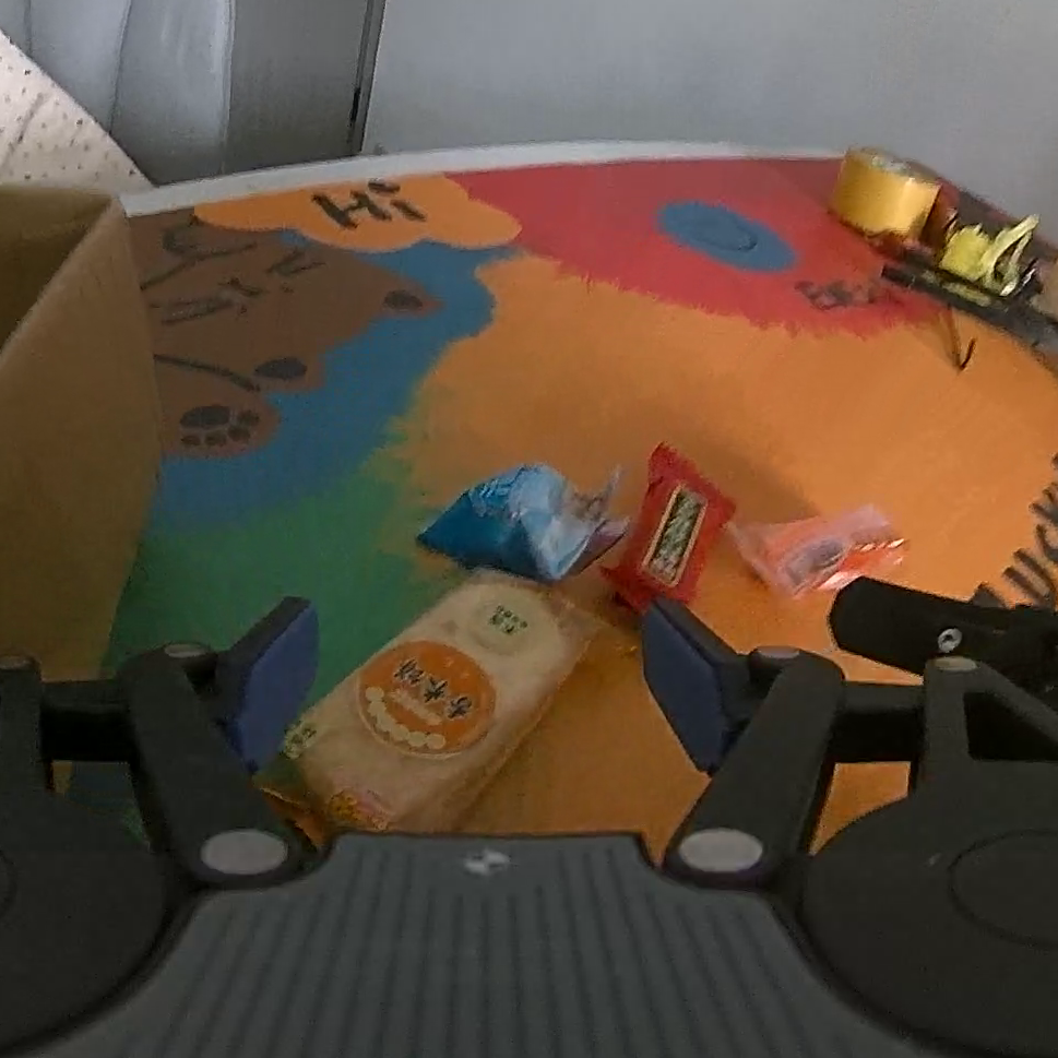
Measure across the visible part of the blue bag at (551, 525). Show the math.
Real span ≈ 5.0 cm
Endpoints: (450, 505), (617, 539)
Apparent span = √((617 − 450)² + (539 − 505)²) = 170 px
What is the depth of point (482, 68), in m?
1.585
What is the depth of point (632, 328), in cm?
37.1
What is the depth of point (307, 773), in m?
0.158
